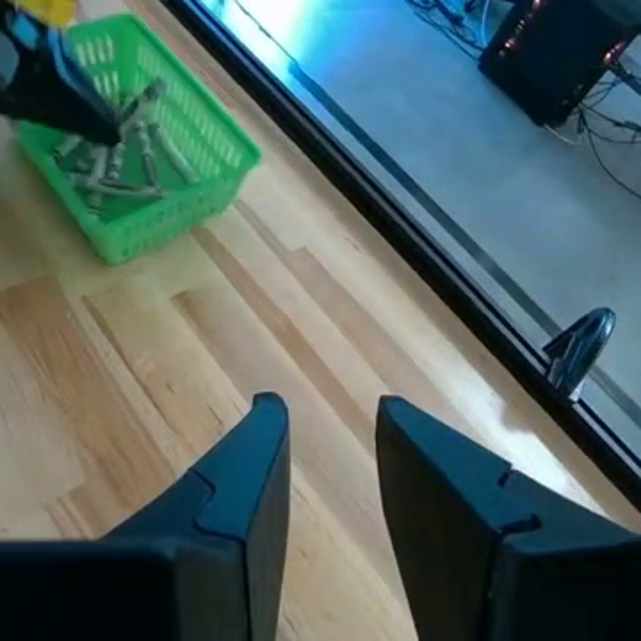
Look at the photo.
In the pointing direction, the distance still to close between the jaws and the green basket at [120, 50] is 34.0 centimeters.
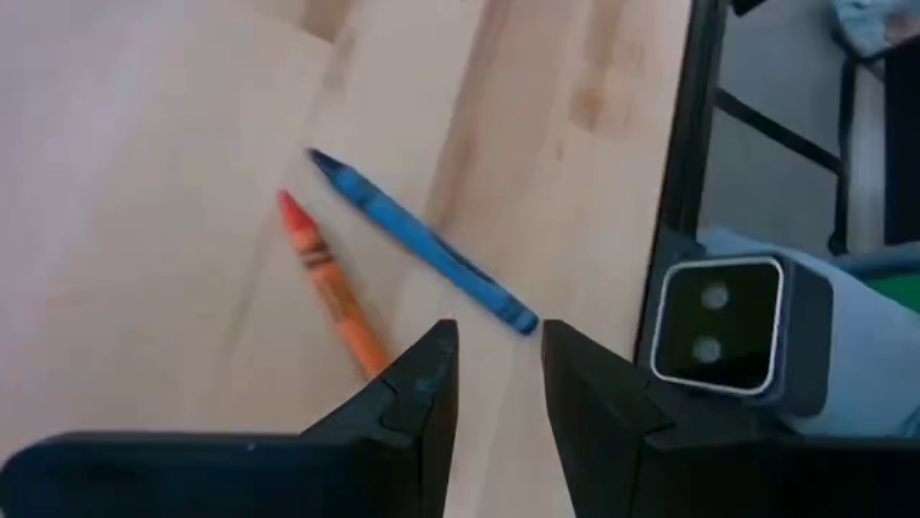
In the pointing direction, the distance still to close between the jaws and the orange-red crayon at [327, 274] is 3.0 centimeters.
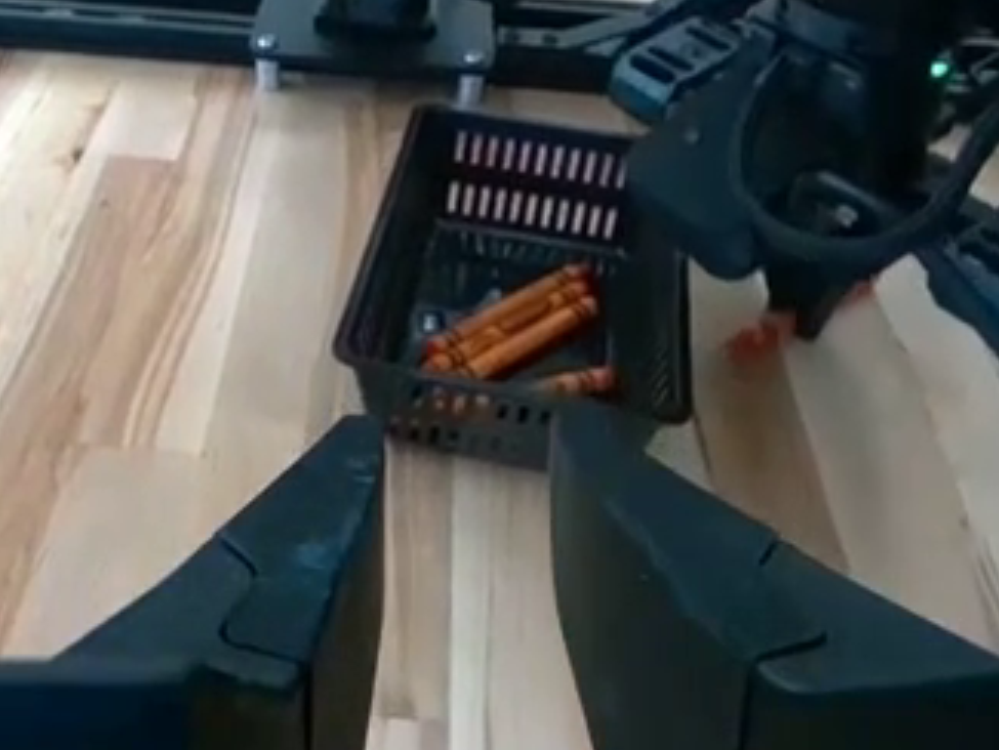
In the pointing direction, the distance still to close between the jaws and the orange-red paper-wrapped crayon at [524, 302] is 27.6 centimeters.
